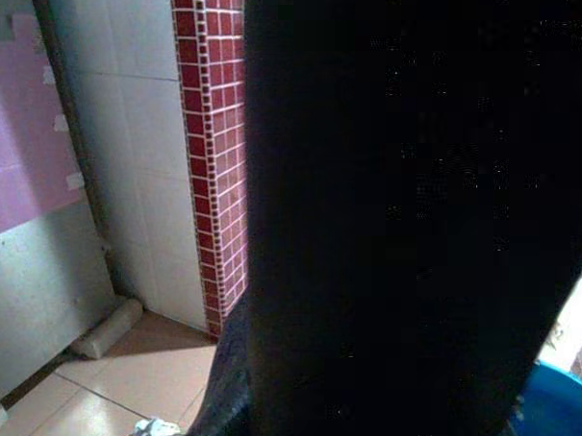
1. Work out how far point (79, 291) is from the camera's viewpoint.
1006 millimeters
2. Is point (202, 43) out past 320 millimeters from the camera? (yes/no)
yes
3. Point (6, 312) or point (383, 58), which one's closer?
point (383, 58)
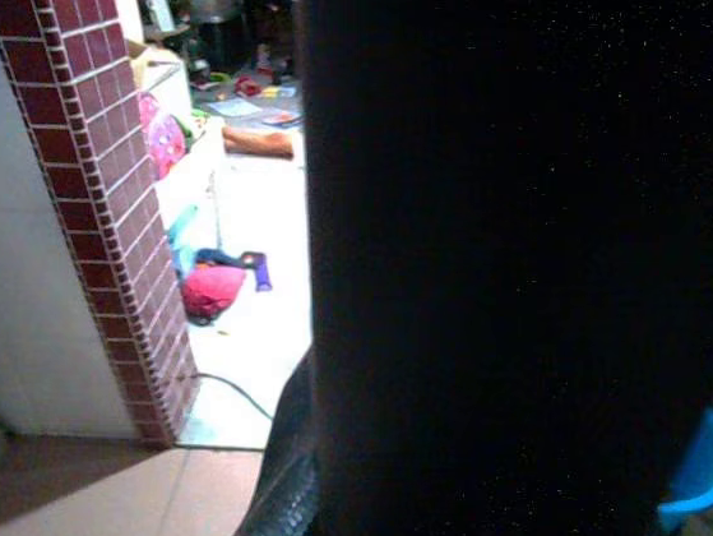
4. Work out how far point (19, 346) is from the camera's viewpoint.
879 millimeters
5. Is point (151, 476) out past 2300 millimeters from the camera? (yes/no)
no
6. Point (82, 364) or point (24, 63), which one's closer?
point (24, 63)
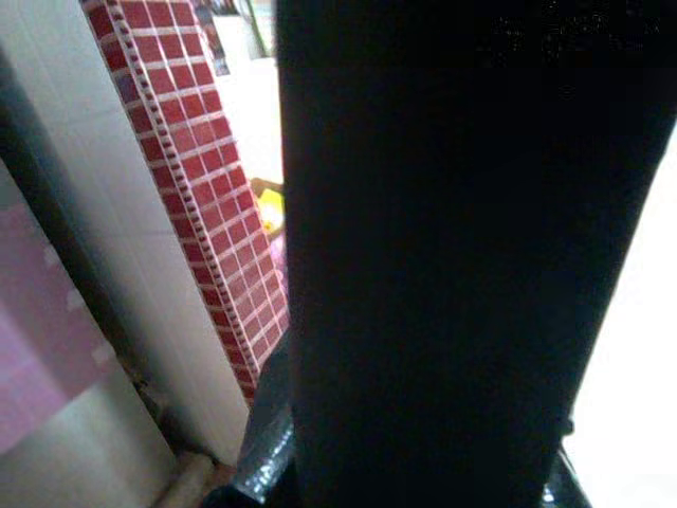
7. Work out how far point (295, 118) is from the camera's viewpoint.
58 millimeters
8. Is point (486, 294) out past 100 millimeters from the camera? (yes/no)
no
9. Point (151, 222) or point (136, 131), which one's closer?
point (136, 131)
